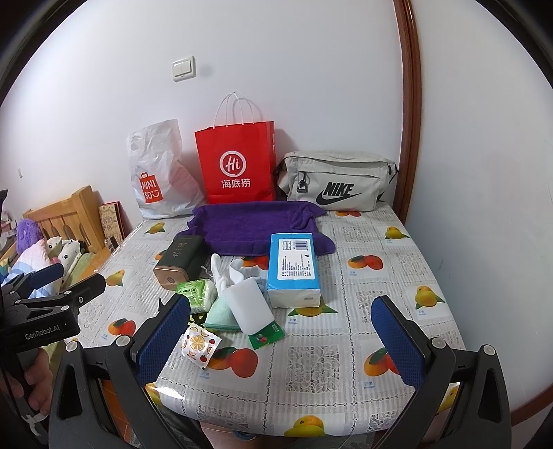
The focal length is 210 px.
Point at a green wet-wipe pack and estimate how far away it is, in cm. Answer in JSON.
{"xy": [271, 332], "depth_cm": 32.1}
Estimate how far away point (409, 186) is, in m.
0.697
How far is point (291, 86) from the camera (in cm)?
58.3
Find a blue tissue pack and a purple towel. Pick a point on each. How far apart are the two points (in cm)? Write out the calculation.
Blue tissue pack: pixel (292, 278), depth ≈ 35.5 cm
Purple towel: pixel (238, 228), depth ≈ 59.1 cm
Offset across the image ≈ 16.5 cm
Depth offset = 59.1 − 35.5 = 23.6 cm
Distance = √(offset across the image² + depth offset²) = √(16.5² + 23.6²) = 28.8 cm
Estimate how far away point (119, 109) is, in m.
0.583
